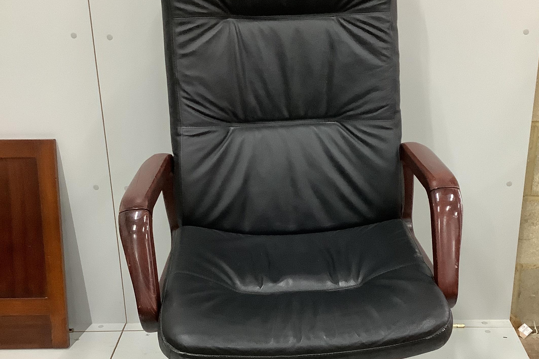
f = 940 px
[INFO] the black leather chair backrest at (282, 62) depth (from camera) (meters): 1.8
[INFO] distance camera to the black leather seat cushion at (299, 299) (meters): 1.6
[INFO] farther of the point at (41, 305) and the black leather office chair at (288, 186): point at (41, 305)
